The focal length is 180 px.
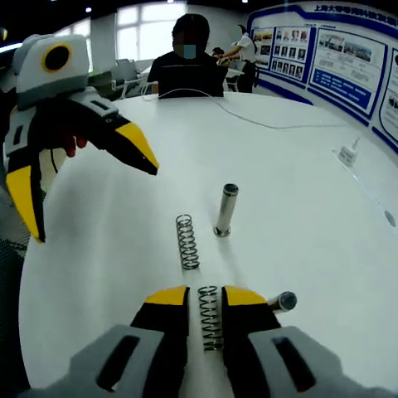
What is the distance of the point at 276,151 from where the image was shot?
0.932 ft

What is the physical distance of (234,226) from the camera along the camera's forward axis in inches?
6.83

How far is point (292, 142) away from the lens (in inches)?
12.50

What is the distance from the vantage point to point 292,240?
0.526ft

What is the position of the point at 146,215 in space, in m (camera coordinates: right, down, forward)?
(-0.055, 0.017, 0.181)

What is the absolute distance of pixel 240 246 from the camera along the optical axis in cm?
15.7

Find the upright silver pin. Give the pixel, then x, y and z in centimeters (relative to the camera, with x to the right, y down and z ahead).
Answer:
[226,210], at (2.2, 0.9, 13.9)

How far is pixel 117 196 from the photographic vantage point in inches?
7.83

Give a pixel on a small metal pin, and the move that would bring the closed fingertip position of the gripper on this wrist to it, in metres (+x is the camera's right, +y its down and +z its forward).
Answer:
(282, 301), offset (0.034, -0.013, -0.052)

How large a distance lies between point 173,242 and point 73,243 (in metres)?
0.113

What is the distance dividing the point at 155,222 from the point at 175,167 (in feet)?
0.306

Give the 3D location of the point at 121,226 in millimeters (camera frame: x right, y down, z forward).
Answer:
(-81, 28, 169)

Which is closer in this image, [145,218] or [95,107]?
[95,107]

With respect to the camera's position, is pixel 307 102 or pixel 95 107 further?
pixel 307 102

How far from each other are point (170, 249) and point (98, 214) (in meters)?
0.098

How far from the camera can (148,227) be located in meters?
0.170

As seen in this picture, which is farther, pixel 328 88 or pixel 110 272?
pixel 328 88

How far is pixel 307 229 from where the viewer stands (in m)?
0.170

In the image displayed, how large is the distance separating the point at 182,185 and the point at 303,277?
0.560 feet
